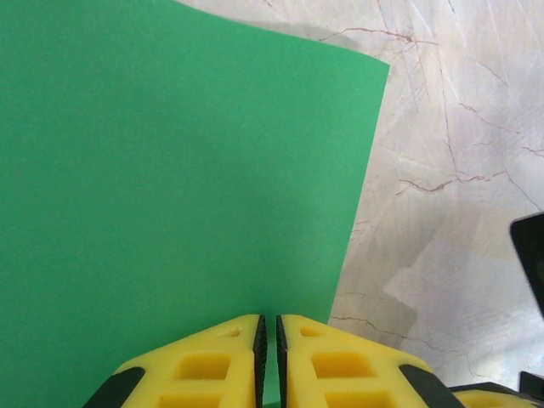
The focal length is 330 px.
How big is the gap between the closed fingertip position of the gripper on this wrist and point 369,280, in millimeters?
41

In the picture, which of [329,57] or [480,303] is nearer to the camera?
[329,57]

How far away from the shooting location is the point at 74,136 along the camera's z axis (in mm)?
63

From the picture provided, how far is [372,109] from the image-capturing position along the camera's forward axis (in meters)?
0.099

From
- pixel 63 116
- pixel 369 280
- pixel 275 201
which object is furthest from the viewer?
pixel 369 280

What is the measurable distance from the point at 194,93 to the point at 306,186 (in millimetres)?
38

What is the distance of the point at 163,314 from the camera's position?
0.256ft

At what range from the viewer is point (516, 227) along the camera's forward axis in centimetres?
12.4

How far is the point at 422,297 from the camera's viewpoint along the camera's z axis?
0.131 m

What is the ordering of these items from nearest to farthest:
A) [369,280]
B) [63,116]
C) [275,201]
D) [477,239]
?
1. [63,116]
2. [275,201]
3. [369,280]
4. [477,239]

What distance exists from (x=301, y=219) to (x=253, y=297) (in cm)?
2.4

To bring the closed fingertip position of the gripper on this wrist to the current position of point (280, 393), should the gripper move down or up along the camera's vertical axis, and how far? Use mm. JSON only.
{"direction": "down", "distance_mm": 20}

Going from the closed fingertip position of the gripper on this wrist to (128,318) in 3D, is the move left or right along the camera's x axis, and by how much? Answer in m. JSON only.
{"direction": "left", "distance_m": 0.032}

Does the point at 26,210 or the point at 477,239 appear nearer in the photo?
the point at 26,210

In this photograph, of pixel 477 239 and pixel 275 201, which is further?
pixel 477 239

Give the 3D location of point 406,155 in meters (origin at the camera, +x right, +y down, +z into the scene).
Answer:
(0.047, -0.017, 0.112)

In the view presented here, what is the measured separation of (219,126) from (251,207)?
0.84 inches

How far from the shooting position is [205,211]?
7.8 cm

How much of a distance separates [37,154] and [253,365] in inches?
2.25

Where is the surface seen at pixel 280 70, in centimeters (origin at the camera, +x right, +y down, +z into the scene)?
(0.3, -3.3, 8.1)

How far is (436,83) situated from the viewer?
0.113 meters

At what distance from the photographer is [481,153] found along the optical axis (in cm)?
13.4

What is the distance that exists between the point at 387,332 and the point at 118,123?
0.114 metres

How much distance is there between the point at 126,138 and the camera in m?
0.068

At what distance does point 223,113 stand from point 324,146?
3.0 cm

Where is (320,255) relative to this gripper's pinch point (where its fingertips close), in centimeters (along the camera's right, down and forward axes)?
(1.5, -2.0, 0.5)

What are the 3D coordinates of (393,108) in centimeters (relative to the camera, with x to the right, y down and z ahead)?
(4.0, -3.1, 10.5)
